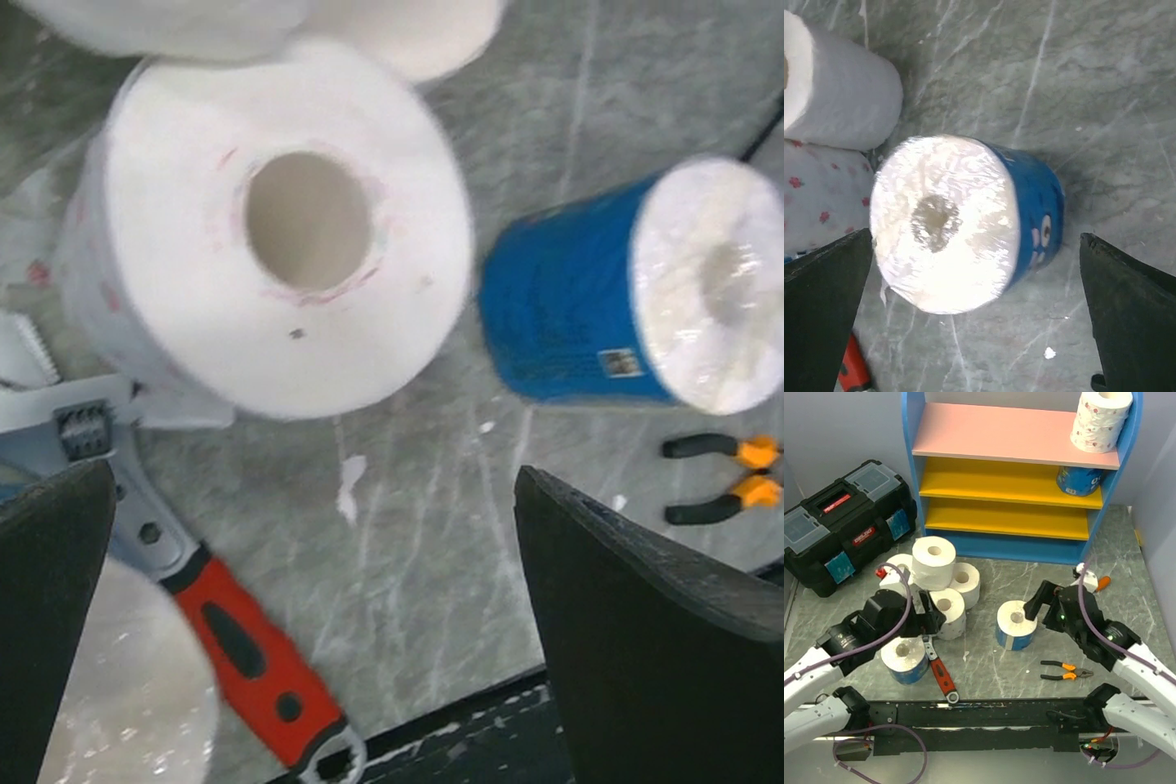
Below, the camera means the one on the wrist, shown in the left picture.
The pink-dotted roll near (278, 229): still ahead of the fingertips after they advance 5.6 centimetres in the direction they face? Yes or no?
yes

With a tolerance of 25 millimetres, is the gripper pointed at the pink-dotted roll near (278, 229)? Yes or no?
yes

